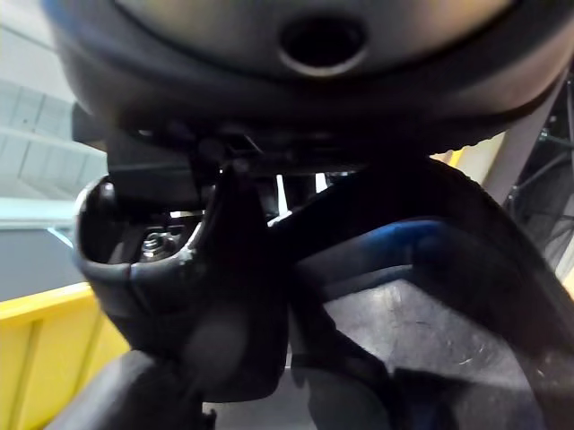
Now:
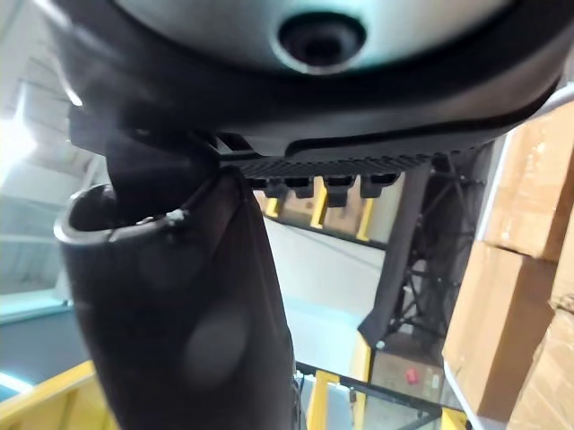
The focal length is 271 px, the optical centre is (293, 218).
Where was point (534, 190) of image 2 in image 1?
out of view
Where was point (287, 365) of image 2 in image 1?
moved
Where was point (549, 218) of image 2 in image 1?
out of view
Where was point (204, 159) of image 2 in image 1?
on the gripper
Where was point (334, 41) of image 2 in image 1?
on the gripper
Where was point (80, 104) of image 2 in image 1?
moved
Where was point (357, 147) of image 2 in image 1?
on the gripper
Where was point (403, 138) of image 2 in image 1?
on the gripper
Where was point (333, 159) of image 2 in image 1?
on the gripper
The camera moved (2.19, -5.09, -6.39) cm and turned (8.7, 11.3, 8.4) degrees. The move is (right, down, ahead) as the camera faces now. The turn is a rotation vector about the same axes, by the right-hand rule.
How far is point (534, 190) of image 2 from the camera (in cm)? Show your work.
Match in image 1: out of view, so can't triangulate
Estimated depth ≈ 41.5 cm
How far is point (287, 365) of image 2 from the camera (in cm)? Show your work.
Match in image 1: it moved, so can't triangulate
Estimated depth ≈ 7.9 cm
